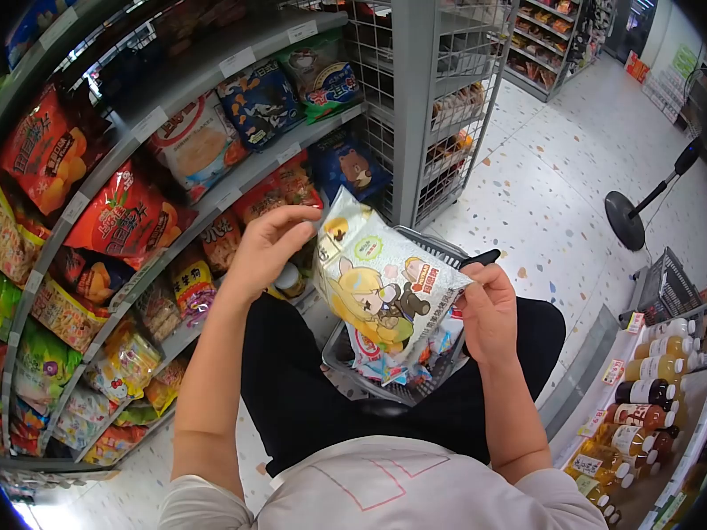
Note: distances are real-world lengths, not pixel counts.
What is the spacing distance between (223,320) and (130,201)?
0.754 feet

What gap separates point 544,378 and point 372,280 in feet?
1.322

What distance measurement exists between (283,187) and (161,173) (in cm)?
30.3

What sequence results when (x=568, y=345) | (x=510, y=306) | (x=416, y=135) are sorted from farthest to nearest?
(x=568, y=345) → (x=416, y=135) → (x=510, y=306)

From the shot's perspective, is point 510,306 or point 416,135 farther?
point 416,135

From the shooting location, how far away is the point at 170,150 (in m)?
0.356

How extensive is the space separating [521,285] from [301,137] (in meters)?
0.968

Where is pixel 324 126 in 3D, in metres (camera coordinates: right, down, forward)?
(-0.060, -0.286, 0.512)

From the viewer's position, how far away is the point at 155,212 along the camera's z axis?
1.094ft

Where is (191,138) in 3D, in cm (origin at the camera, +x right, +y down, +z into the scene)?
(-28.1, -21.9, 37.4)

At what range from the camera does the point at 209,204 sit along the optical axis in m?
0.459

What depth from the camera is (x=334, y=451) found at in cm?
34.7

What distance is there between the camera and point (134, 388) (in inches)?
19.77

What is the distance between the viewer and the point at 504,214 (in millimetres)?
1067

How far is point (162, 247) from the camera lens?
394 mm

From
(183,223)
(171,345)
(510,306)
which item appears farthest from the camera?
(171,345)

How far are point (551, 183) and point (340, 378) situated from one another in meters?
1.417

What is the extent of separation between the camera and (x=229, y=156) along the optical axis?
1.463 ft

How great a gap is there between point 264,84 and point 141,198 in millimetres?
295

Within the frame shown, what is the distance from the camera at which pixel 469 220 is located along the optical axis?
3.493ft

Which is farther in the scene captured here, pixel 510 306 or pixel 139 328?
pixel 139 328

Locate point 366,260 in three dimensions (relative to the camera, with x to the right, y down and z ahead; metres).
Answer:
(0.014, -0.005, 0.314)

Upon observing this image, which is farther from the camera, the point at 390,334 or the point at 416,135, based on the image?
the point at 416,135
